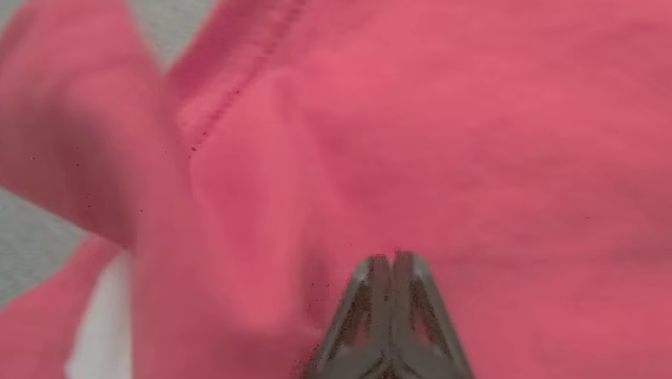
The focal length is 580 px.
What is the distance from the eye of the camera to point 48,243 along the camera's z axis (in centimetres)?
17.3

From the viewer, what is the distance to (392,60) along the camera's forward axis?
0.154m

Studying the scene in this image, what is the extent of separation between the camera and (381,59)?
15.4 centimetres

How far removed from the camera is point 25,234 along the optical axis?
0.180 m

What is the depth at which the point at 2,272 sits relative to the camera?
17.5cm

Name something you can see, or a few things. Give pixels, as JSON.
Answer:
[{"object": "folded garment", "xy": [630, 145]}]
